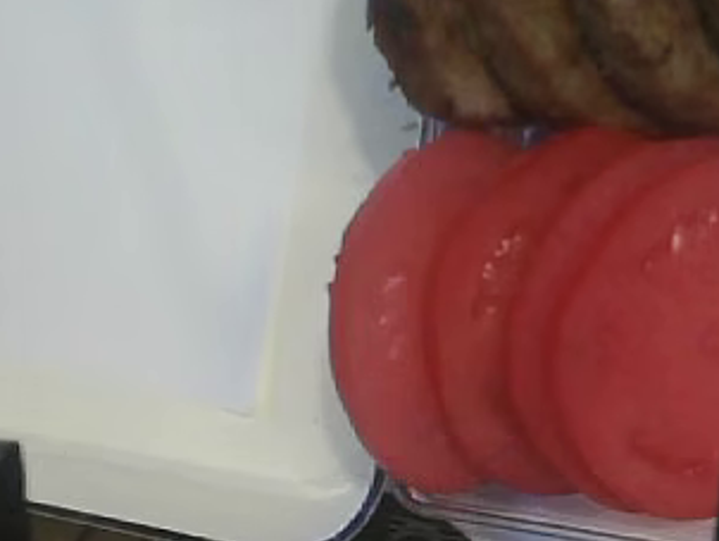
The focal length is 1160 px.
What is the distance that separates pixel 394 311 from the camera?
0.780 feet

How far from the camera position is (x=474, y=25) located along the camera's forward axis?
0.779 feet

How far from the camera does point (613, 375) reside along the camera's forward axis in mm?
239

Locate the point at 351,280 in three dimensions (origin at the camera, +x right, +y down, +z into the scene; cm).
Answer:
(-0.2, 0.2, 23.4)

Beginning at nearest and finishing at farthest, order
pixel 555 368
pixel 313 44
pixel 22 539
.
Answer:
pixel 22 539
pixel 555 368
pixel 313 44

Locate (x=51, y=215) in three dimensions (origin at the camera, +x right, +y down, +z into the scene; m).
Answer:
(-0.088, -0.016, 0.335)

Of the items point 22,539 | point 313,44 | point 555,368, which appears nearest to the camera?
point 22,539

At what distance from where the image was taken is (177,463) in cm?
32.1

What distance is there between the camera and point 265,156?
0.32 meters

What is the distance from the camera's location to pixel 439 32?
0.24 m

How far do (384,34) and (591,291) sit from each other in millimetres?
67

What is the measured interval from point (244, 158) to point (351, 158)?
0.101ft

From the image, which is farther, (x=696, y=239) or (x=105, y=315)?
(x=105, y=315)

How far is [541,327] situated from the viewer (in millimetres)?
237

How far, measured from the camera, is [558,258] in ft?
0.77

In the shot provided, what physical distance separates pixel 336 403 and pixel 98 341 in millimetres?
72

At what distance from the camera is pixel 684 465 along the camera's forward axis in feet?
0.81

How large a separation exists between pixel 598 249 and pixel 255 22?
0.13 meters

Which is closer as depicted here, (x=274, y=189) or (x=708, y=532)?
(x=708, y=532)

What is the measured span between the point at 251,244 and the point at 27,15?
0.10 m

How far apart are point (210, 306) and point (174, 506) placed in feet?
0.18

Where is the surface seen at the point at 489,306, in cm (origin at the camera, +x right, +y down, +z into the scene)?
(2.7, 0.7, 24.0)

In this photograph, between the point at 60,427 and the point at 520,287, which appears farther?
the point at 60,427
